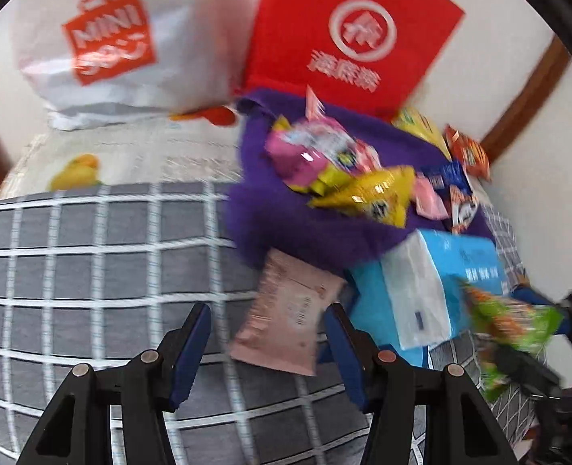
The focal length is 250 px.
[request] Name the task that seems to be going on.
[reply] Picking up a small wrapped packet
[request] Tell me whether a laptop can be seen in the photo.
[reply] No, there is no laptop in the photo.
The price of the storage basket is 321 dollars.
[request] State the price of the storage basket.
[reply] The storage basket costs 321 dollars.
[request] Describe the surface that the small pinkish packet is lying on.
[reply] It is lying on a dark grey cloth with a light checked pattern.
[request] Give me the depth of the grey checked blanket @ [83, 271]. (Unit: cm) Just the number.
[reply] 12.4
[request] i need the depth for pixel [184, 158]
(Unit: cm) Just the number.
[reply] 21.3
[request] Check if pixel [174, 394] is closer to camera than pixel [68, 160].
[reply] yep
[request] Give the depth of pixel [198, 197] relative to the camera. (Unit: cm) Just the number.
[reply] 18.1
